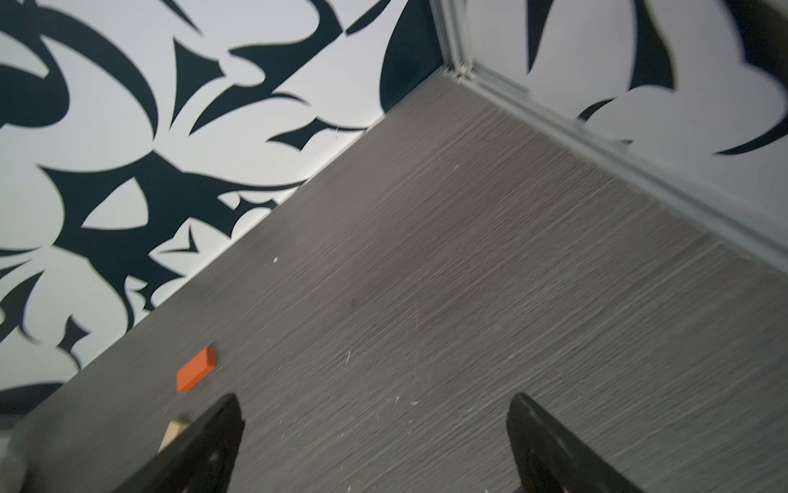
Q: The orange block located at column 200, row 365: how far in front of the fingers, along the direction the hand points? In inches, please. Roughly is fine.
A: 9 in
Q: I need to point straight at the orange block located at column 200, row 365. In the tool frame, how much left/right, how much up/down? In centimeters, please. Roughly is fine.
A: left 27 cm and down 24 cm
